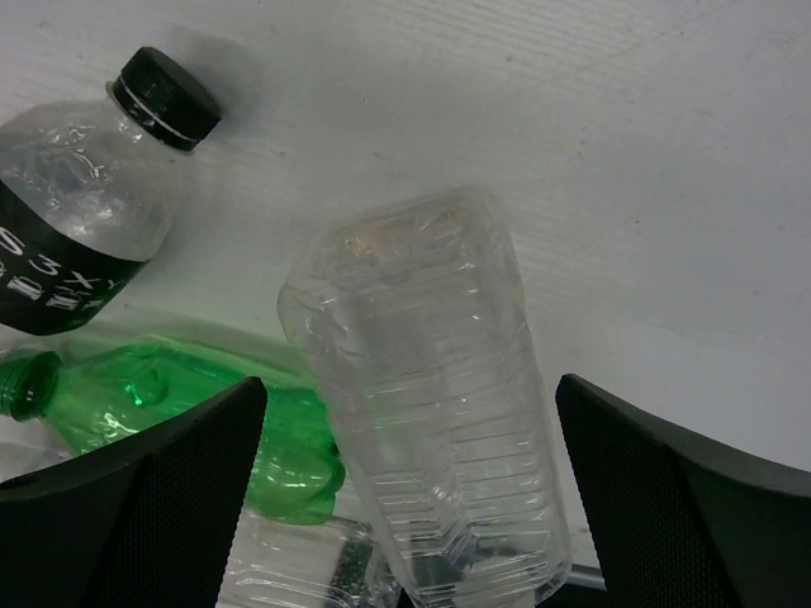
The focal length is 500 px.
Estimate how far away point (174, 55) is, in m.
0.183
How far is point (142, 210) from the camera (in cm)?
17.9
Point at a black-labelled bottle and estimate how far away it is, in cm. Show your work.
Position in the image: (94, 177)
Edge pixels: (13, 327), (146, 48)
Size in pixels = √((146 - 13)² + (327 - 48)²) = 309 px
Real size ≈ 10.6 cm
Depth = focal length · real size / size in pixels = 500 · 10.6 / 309 = 17.2 cm
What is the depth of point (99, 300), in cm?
18.7
